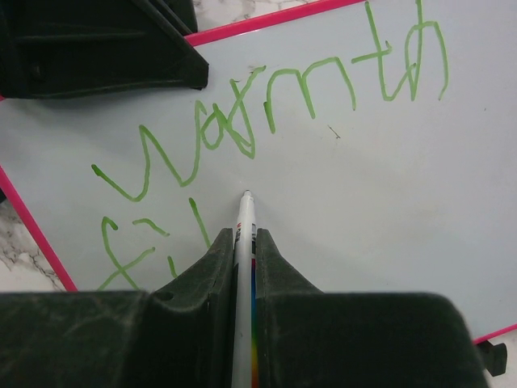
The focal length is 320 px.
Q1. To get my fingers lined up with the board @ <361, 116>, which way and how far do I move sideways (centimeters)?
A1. right: 6.6

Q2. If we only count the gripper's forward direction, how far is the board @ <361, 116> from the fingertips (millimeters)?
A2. 74

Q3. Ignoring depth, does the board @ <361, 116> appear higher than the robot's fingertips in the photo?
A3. yes

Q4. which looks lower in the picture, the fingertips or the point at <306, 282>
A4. the point at <306, 282>

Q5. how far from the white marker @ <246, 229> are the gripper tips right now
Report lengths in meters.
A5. 0.011

